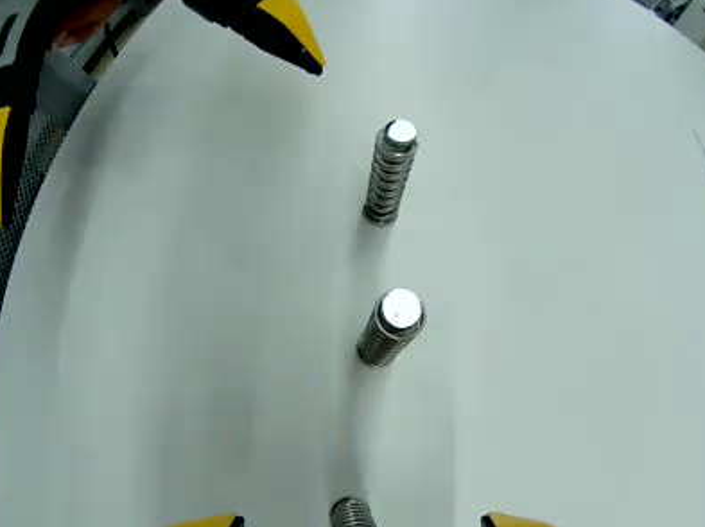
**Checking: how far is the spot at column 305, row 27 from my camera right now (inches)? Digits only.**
6.3

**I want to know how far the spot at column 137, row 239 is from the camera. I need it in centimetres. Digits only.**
17.9

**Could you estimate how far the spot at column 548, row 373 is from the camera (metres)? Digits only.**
0.162

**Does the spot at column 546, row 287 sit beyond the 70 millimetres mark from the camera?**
Yep.

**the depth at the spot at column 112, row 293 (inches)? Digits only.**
6.5

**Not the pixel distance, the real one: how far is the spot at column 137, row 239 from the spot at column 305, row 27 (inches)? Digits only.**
5.3

